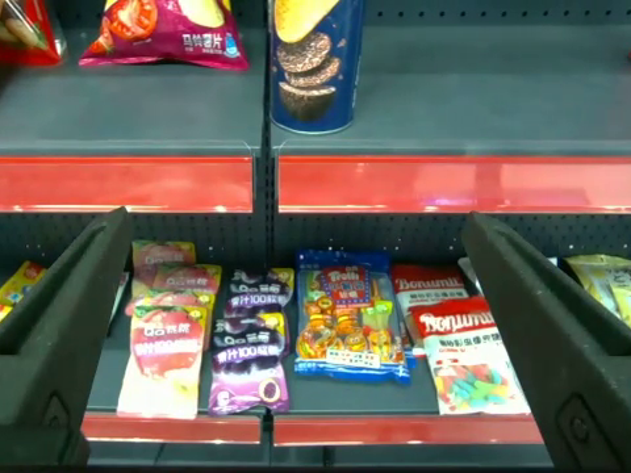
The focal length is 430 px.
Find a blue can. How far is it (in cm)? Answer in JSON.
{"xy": [316, 25], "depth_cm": 26.6}
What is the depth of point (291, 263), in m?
0.780
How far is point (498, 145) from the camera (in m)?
0.293
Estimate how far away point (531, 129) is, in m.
0.314
